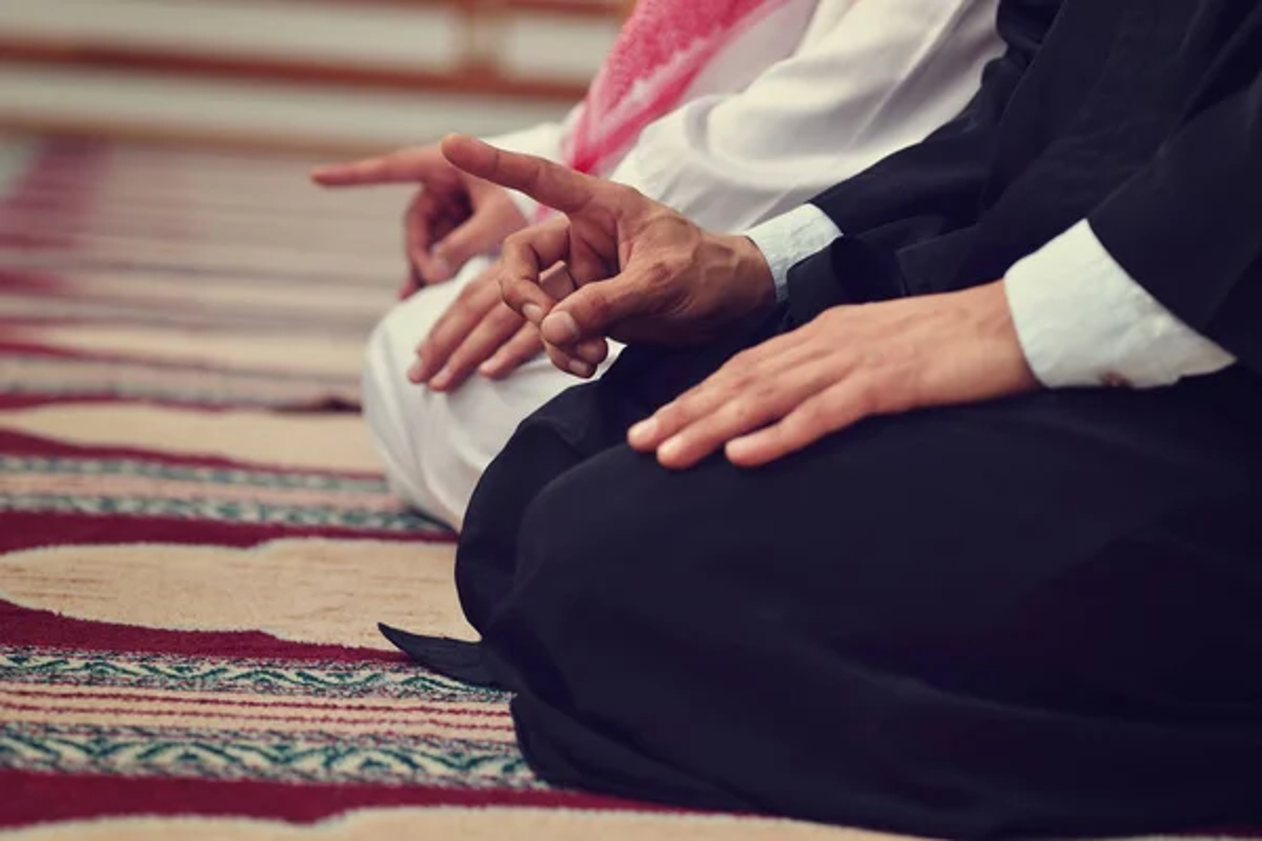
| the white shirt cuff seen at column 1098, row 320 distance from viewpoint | 116.1 cm. |
